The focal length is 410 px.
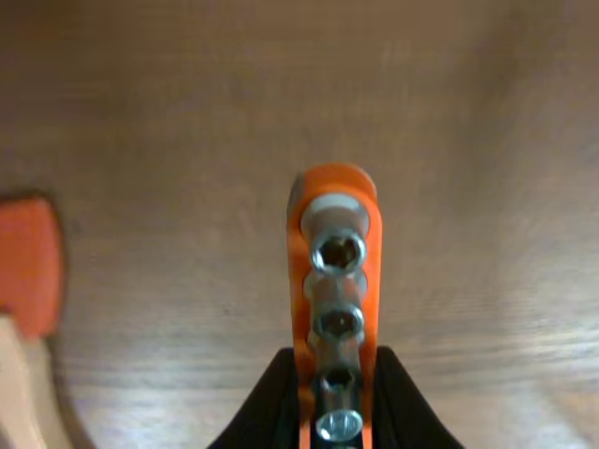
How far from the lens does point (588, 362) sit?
20.6 centimetres

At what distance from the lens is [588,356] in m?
0.20

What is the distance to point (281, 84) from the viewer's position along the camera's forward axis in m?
0.19

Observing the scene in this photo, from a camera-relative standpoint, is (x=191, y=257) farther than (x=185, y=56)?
Yes

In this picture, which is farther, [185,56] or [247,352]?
[247,352]

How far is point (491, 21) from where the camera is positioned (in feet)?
0.57

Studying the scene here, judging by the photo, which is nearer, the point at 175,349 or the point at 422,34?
the point at 422,34

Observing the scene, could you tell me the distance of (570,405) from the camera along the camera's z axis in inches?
8.39

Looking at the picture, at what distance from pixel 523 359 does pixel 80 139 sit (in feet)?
0.84

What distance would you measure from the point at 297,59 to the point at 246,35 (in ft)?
0.08

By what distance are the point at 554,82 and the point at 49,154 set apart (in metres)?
0.24

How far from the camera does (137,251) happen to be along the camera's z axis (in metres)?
0.22

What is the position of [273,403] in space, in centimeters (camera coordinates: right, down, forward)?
(-0.4, 3.0, 6.8)

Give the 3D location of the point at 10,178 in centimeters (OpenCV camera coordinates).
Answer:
(-14.3, -2.3, 21.5)

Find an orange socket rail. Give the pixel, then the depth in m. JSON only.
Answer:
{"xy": [338, 178], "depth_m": 0.070}

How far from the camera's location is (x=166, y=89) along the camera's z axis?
0.645 feet

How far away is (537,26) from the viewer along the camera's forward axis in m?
0.17

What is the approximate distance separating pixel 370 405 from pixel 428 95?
5.88 inches
